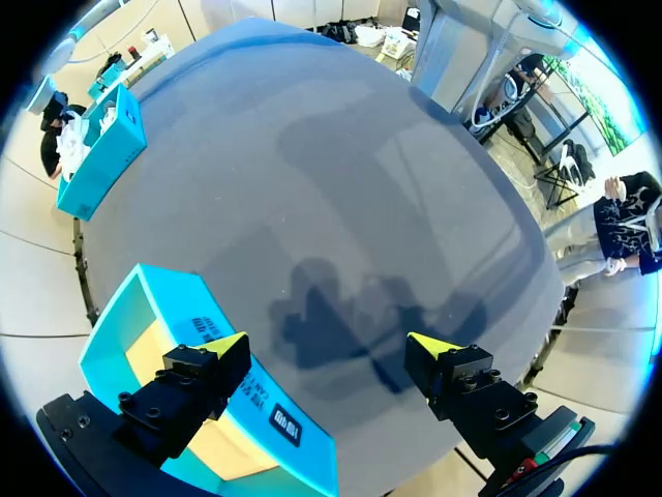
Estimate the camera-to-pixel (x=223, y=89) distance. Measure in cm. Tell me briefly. Estimated at 39.9 centimeters.
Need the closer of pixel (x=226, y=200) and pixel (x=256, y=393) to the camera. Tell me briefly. I'd say pixel (x=256, y=393).
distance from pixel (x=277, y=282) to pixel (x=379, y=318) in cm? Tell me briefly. I get 16.2 centimeters.
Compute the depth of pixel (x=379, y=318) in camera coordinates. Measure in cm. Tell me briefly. It's about 31.5 centimeters away.
